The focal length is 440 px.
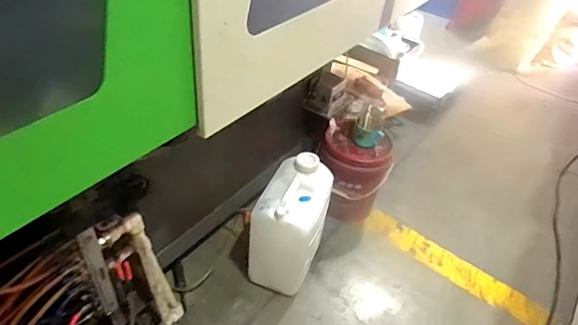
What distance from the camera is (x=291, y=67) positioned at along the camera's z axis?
115.3 cm

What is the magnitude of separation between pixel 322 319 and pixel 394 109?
4.037 feet

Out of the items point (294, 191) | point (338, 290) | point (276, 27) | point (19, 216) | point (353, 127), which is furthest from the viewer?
point (353, 127)

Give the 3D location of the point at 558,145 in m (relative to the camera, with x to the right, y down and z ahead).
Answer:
(1.450, -0.094, 2.387)

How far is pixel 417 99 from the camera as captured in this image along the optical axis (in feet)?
8.410

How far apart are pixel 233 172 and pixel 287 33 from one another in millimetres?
885

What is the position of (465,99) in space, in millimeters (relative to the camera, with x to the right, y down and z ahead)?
(1046, -378, 2624)

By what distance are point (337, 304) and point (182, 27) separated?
1.203m

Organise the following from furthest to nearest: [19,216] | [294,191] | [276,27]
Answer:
[294,191] → [276,27] → [19,216]

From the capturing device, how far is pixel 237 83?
3.302 feet

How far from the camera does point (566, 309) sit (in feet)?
5.552

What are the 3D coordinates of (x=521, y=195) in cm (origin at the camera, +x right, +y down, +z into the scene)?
(110.9, 15.8, 211.0)

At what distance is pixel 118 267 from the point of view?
129.1cm

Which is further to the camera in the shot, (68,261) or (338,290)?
(338,290)

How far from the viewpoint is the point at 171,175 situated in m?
1.613

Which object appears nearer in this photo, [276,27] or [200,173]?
[276,27]

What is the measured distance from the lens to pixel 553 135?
7.956 feet

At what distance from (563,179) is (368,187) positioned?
1.195 meters

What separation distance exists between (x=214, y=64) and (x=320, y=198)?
29.81 inches

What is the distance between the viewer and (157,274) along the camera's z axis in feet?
4.361

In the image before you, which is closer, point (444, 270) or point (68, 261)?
point (68, 261)

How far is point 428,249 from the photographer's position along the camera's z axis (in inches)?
73.36

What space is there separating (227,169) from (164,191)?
11.52 inches
